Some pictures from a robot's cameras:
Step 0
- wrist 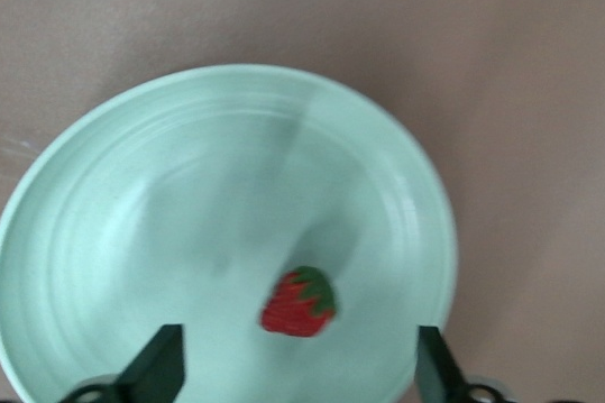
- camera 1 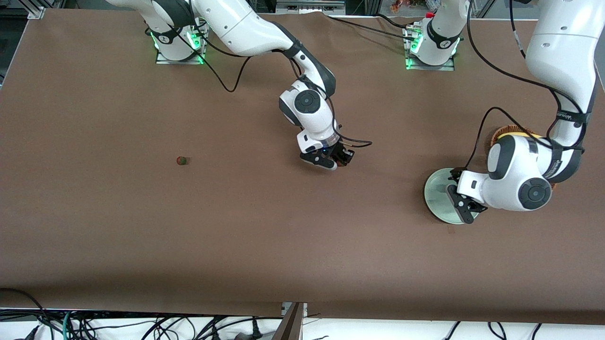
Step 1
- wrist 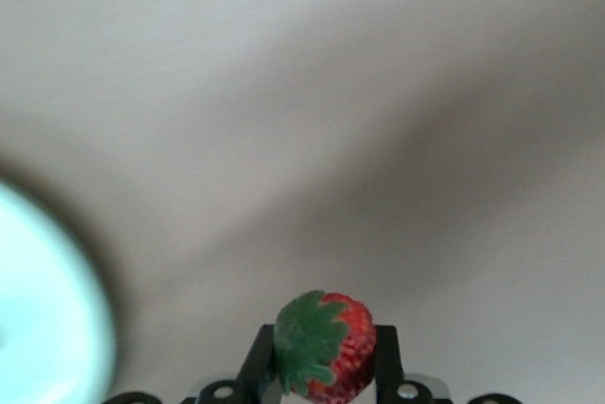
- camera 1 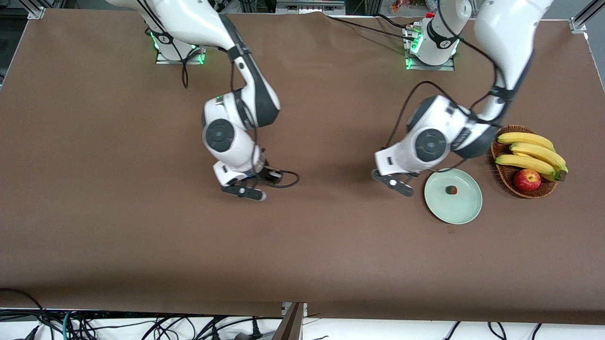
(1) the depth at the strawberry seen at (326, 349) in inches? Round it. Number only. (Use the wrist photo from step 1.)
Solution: 5
